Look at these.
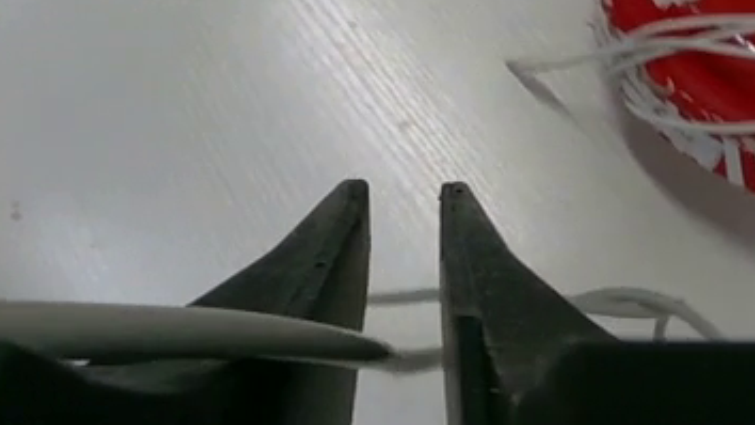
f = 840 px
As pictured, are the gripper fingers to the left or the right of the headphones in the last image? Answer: left
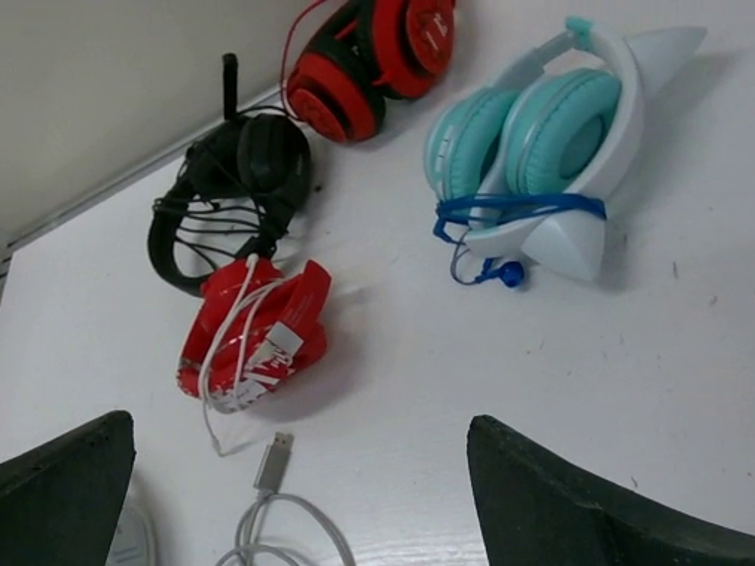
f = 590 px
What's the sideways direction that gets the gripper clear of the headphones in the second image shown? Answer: right
